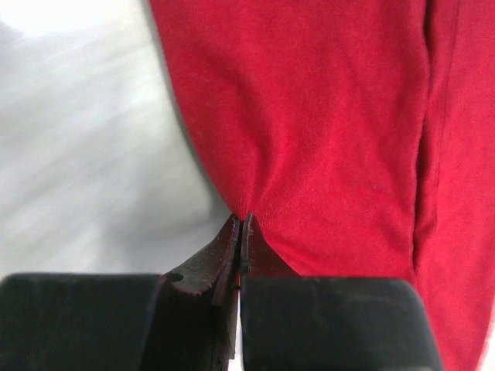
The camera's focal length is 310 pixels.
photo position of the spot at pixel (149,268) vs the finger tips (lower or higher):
lower
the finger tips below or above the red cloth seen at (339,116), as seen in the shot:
below
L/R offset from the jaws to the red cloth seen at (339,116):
right: 5.4 cm
